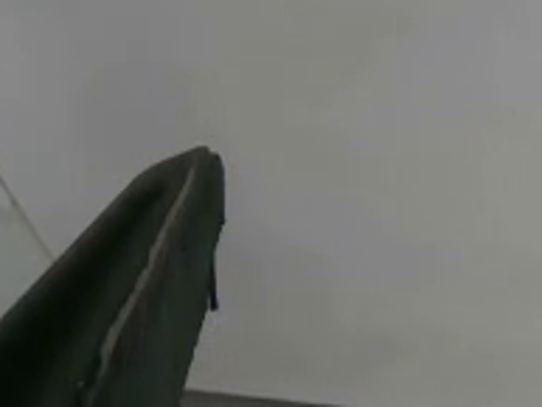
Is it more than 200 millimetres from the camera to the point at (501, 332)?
yes
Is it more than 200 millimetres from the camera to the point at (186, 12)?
yes
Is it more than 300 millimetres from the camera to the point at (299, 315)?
yes
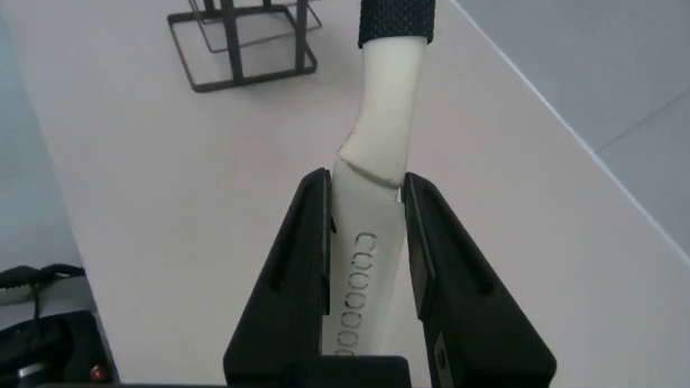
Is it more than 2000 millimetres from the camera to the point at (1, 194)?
no
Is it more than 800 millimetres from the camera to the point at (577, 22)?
no
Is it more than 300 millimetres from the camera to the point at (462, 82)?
yes
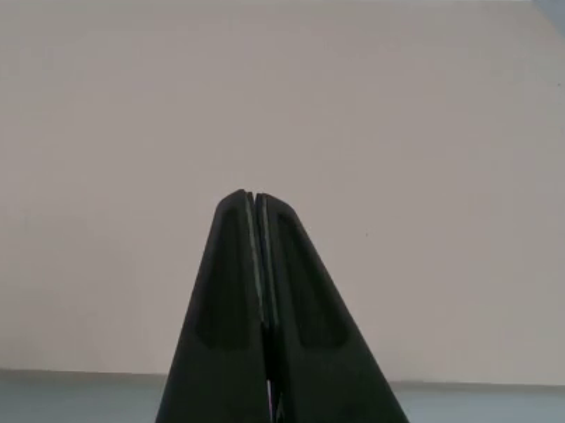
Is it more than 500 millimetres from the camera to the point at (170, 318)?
no
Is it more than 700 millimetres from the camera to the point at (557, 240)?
no
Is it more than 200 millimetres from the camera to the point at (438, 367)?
yes
